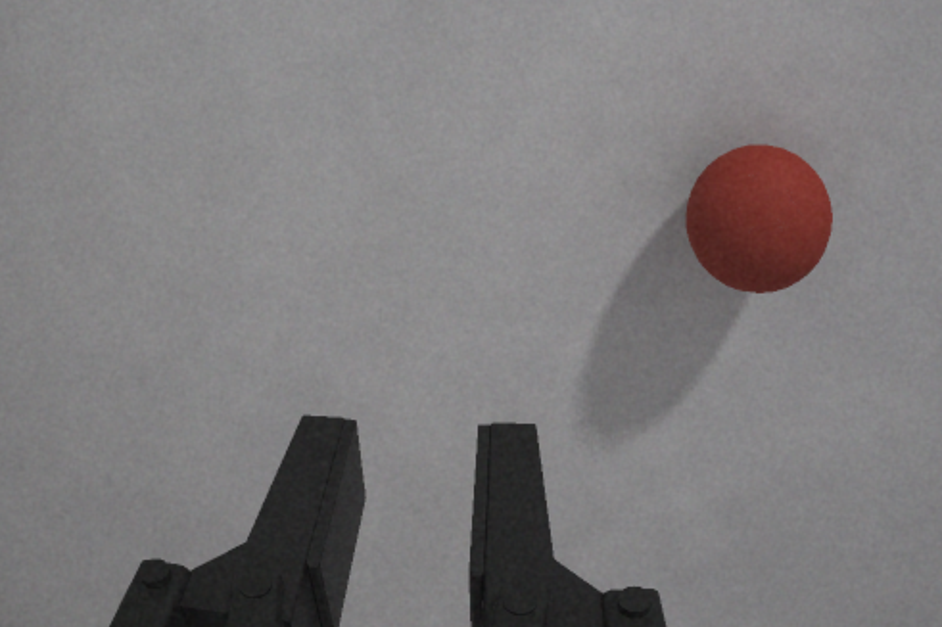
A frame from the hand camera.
Query: Measured only along the gripper's pointing direction, how far away from the fingertips is the ball?
1: 10.4 centimeters
2: 6.4 centimeters
Result: 2
Query: What translation, sideways and vertical only, points the jaws at the ball?
1: right: 7.6 centimeters, up: 1.9 centimeters
2: left: 7.6 centimeters, up: 1.9 centimeters
Result: 1
Query: lateral offset of the surface at x=187, y=359 from the gripper fingers?
1: right: 9.3 centimeters
2: left: 9.3 centimeters
Result: 2
Query: Give me the range from the camera to the surface at x=187, y=359.
1: 25.2 centimeters
2: 17.3 centimeters
3: 11.9 centimeters
Result: 1
